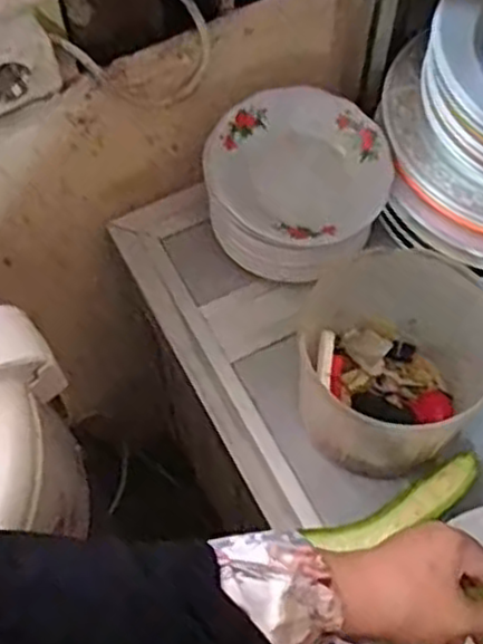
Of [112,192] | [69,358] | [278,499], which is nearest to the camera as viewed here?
[278,499]

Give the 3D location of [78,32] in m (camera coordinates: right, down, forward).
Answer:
(-0.132, -0.233, 0.679)

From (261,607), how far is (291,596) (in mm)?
21

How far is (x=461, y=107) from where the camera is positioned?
0.672 meters

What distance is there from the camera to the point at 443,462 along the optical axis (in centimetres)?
66.3

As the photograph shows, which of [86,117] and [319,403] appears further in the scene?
[86,117]

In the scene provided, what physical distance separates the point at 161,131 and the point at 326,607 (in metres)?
0.481

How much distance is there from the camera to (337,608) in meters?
0.420

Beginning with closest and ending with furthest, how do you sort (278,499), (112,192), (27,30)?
(27,30), (278,499), (112,192)

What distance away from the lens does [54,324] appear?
34.32 inches

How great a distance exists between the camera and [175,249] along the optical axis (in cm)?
77.1

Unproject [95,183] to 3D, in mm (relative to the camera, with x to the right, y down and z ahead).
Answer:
(-135, -127, 765)

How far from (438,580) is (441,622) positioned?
0.88 inches

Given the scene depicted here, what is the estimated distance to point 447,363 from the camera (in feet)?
2.279

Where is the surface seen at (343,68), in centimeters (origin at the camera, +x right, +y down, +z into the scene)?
(9.4, -23.2, 76.3)

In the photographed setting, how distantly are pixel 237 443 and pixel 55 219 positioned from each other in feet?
0.898

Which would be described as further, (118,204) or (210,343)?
(118,204)

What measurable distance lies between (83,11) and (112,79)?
55 millimetres

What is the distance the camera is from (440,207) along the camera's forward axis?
0.709m

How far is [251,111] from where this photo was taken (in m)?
0.714

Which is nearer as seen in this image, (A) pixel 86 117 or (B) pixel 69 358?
(A) pixel 86 117

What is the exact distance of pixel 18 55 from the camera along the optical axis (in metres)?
0.600

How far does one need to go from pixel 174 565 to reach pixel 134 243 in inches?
16.02
